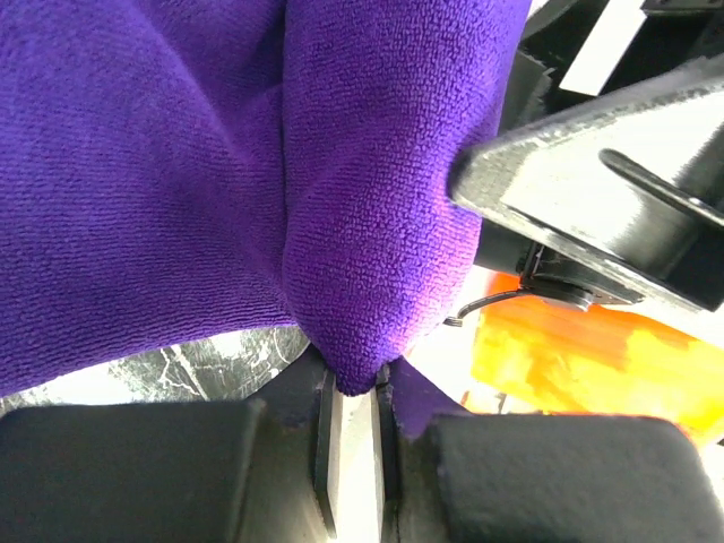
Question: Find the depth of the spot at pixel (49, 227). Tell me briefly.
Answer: I'd estimate 10.0cm.

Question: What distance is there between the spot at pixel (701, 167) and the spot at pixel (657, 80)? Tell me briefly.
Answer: Roughly 2.6cm.

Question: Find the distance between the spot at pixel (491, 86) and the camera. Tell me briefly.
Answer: Depth: 10.5cm.

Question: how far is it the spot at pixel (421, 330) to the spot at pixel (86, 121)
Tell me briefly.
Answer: 9.2cm

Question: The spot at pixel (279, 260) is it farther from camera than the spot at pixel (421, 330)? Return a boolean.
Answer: True

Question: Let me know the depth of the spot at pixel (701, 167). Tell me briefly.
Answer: Approximately 11.0cm.

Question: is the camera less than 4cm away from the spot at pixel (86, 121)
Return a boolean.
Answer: False

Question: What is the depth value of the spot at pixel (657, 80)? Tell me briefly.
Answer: It's about 10.1cm away.

